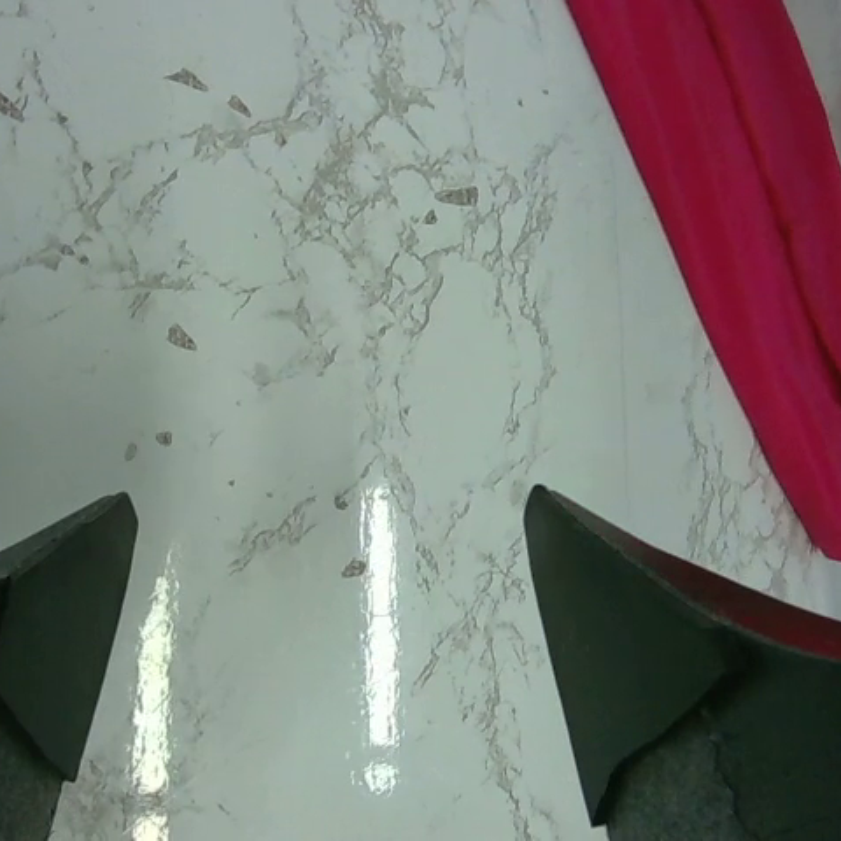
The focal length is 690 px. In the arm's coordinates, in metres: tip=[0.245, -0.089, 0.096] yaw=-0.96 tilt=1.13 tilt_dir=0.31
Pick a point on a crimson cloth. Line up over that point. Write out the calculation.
Crimson cloth: pixel (706, 79)
Where the gripper would land: (185, 518)
Error right in the picture ≈ 0.303 m
Error up in the picture ≈ 0.259 m
Picture right, in the arm's axes = (cos(yaw), sin(yaw)) = (cos(-0.96), sin(-0.96)) = (0.574, -0.819)
Picture up, in the arm's axes = (-sin(yaw), cos(yaw)) = (0.819, 0.574)
Move = error right * picture right + error up * picture up = 0.303 * (0.574, -0.819) + 0.259 * (0.819, 0.574) = (0.386, -0.099) m
New position = tip + move = (0.245, -0.089) + (0.386, -0.099) = (0.631, -0.188) m
Distance to move = sqrt(0.386^2 + (-0.099)^2) = 0.398 m
Already lined up (within 0.02 m)? 0.398 >= 0.02, so no
